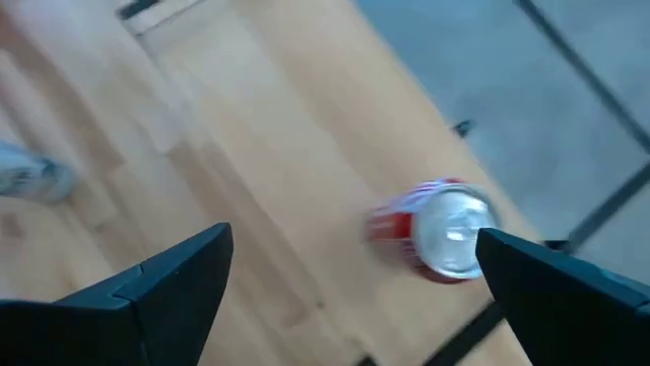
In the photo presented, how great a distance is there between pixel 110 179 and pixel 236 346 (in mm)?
271

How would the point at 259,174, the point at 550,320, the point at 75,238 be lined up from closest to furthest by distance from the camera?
the point at 550,320 → the point at 259,174 → the point at 75,238

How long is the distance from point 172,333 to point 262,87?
277 mm

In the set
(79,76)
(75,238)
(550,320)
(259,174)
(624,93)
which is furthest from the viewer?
(624,93)

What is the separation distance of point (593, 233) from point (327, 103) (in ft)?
5.166

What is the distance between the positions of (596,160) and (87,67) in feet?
5.983

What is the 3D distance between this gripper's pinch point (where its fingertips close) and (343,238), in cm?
19.5

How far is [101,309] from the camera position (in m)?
0.055

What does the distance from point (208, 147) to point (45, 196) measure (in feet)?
0.645

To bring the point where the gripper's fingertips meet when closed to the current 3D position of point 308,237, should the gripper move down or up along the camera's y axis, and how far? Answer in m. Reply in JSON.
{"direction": "down", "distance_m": 0.031}

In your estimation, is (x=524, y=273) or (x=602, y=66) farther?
(x=602, y=66)

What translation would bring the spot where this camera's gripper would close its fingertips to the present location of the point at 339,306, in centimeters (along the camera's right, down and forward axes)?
(-0.3, 9.1, 18.2)

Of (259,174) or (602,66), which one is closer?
(259,174)

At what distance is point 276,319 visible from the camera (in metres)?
0.421

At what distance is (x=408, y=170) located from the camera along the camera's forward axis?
0.318 meters

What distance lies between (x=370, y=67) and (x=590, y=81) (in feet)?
5.570

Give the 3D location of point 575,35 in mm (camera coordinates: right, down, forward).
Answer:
(1157, -700, 1545)

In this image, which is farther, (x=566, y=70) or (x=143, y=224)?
(x=566, y=70)

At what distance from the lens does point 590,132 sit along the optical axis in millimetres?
1472

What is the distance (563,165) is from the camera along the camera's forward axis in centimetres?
142.8

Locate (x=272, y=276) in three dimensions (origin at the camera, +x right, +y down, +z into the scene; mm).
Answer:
(-77, 122, 430)

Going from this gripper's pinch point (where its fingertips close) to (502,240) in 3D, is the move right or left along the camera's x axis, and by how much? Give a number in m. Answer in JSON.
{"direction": "right", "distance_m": 0.039}

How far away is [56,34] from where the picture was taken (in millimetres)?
453

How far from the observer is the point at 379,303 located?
29.5cm

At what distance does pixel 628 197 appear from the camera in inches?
56.57

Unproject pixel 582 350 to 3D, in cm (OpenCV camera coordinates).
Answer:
(5.3, 3.5, 6.9)

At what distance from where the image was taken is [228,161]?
30.4cm
